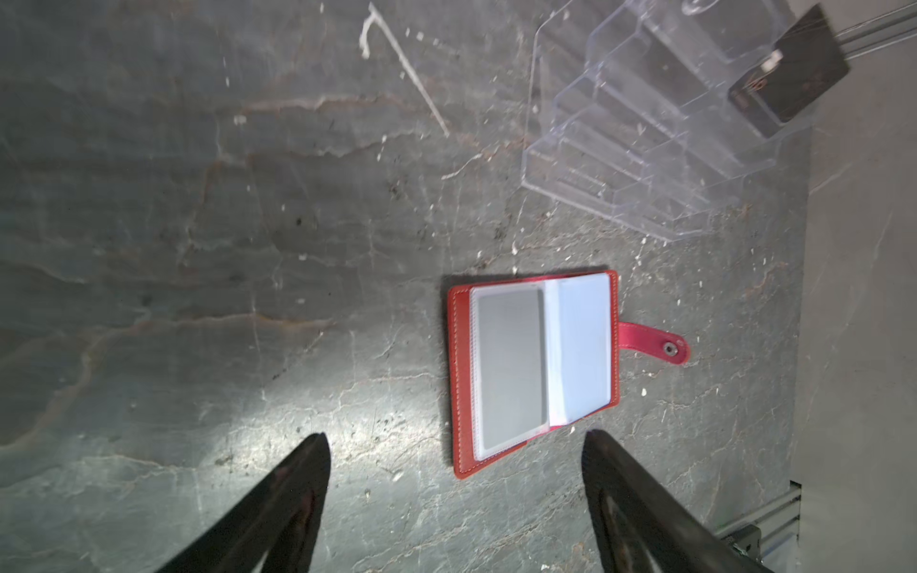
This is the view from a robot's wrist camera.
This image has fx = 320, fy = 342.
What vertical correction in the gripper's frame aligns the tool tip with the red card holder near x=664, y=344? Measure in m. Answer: 0.069 metres down
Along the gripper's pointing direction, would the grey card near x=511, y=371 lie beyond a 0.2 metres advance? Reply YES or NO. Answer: NO
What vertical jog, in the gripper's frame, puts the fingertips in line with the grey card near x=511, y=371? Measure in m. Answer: 0.053 metres down
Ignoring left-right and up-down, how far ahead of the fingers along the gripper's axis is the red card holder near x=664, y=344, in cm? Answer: 13.2 centimetres
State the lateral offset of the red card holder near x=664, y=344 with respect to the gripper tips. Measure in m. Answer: 0.159 metres to the right
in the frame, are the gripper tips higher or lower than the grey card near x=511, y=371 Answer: lower
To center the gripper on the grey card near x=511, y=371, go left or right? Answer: right
